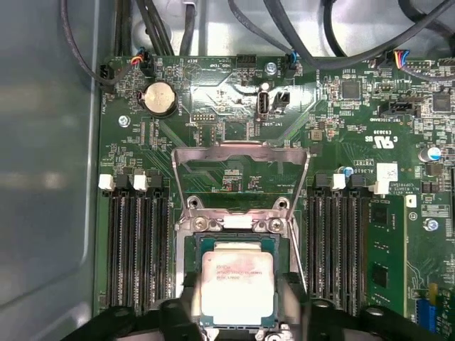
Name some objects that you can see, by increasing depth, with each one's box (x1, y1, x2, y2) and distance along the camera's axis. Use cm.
metal screw: [366, 307, 383, 316], 10.3 cm
metal screw: [313, 300, 330, 308], 11.0 cm
black cable: [264, 0, 455, 70], 13.4 cm
black cable: [60, 0, 134, 86], 14.4 cm
green motherboard: [94, 55, 455, 335], 16.2 cm
metal screw: [269, 219, 283, 232], 17.3 cm
metal screw: [424, 218, 439, 232], 17.4 cm
black RAM slot: [330, 197, 341, 307], 17.4 cm
black RAM slot: [306, 197, 316, 294], 17.4 cm
metal screw: [193, 217, 208, 231], 17.4 cm
metal screw: [265, 63, 277, 75], 18.1 cm
metal screw: [118, 115, 131, 128], 18.2 cm
black cable: [323, 0, 347, 57], 18.7 cm
black cable: [136, 0, 164, 55], 19.5 cm
black cable: [145, 0, 174, 55], 19.5 cm
black cable: [114, 0, 124, 56], 20.0 cm
black cable: [179, 4, 196, 55], 20.0 cm
black cable: [122, 0, 132, 56], 20.1 cm

